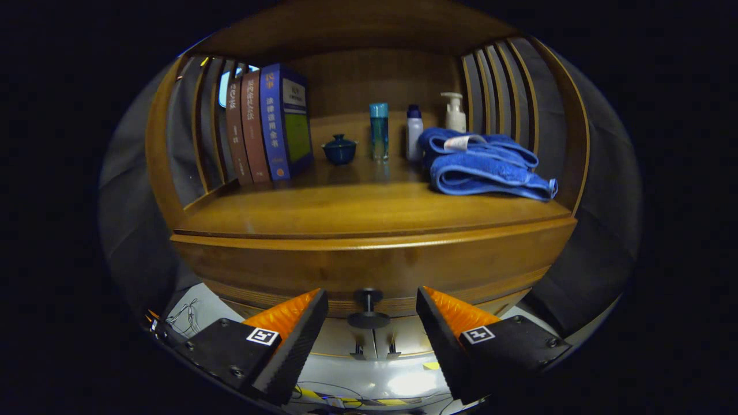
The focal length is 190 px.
(1) Which is farther out, the countertop at x=357, y=210 or the pump bottle at x=455, y=112?
Solution: It's the pump bottle.
(2) What's the camera's distance to the folded blue towel at x=484, y=164 (inches)? Roughly is fine.
Solution: Approximately 7 inches.
(3) Using depth, how far is the pump bottle at x=455, y=112 from the teal bottle at x=379, y=131 (inches)? Roughly is fine.
Solution: I get 7 inches.
(4) what is distance of the teal bottle at x=379, y=131 to the camera
Report lengths in inches. Roughly is fine.
Solution: Estimated at 13 inches.
(5) Please tell me the depth of the small dark blue lidded pot at x=339, y=148 as seen from the camera. Report lengths in inches. Roughly is fine.
Solution: Somewhere near 13 inches.
(6) So how far away from us is the point at x=233, y=111 in this picture (inches)? Roughly is fine.
Solution: That's 9 inches.
(7) What depth does the camera see the point at x=477, y=245 at (inches)? Roughly is fine.
Solution: It's roughly 5 inches from the lens.
